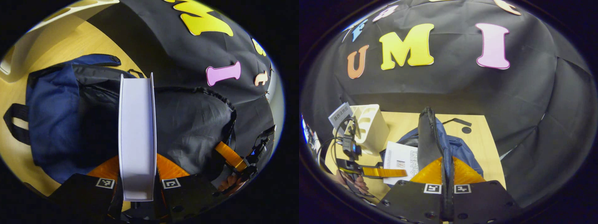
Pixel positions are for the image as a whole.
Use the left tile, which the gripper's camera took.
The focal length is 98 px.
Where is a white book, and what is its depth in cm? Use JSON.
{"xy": [136, 133], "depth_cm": 10.2}
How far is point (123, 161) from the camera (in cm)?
9.3
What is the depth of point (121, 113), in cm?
10.8
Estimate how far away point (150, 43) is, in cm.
32.1
